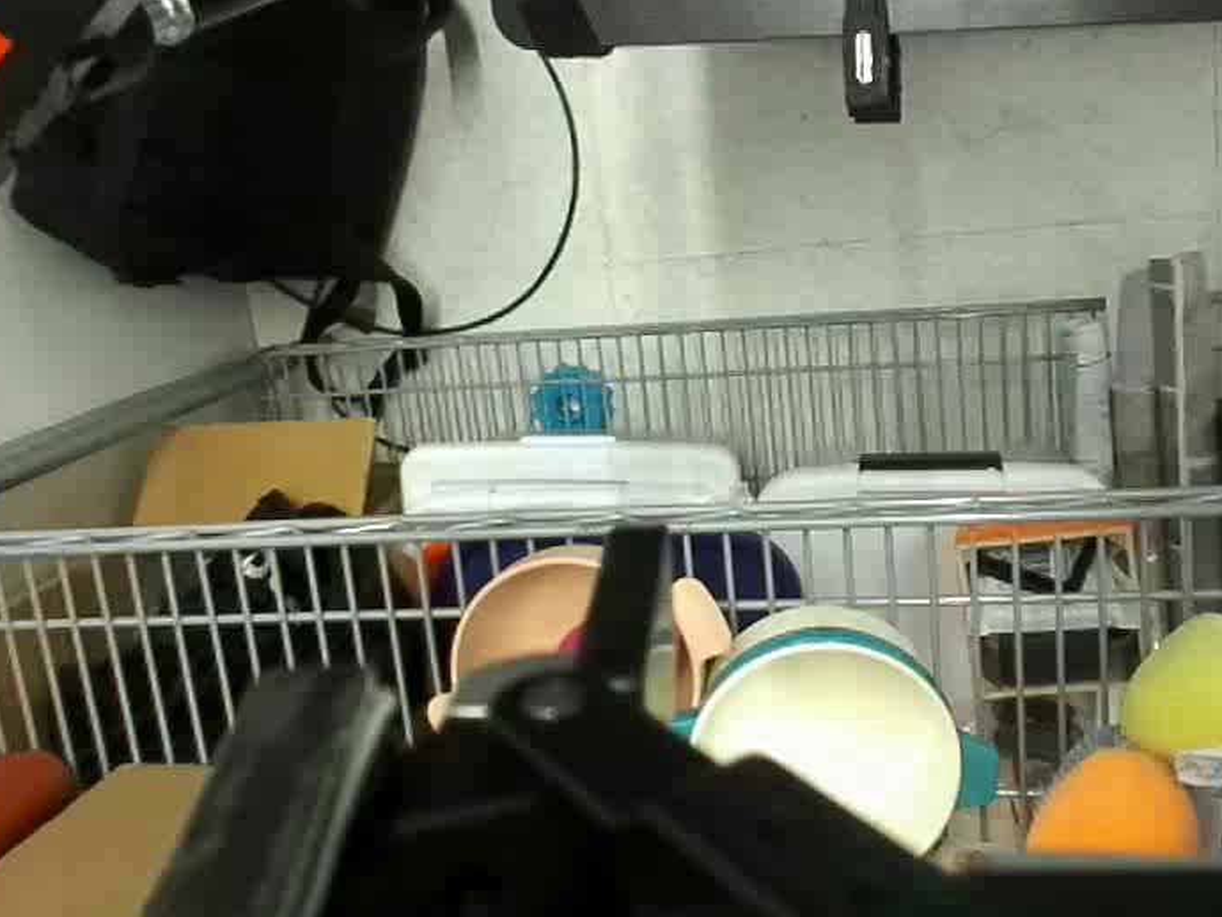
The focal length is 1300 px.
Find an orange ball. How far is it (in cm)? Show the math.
Position in the image: (1120, 811)
Edge pixels: (1045, 799), (1190, 804)
Apparent size = √((1190 − 1045)² + (804 − 799)²) = 145 px
Physical size ≈ 6.0 cm
Distance from the camera = focal length × physical size ÷ apparent size = 1300 × 6.0 ÷ 145 = 53.8 cm
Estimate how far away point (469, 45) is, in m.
1.313
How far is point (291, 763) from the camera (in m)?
0.106
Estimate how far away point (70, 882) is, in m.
0.613
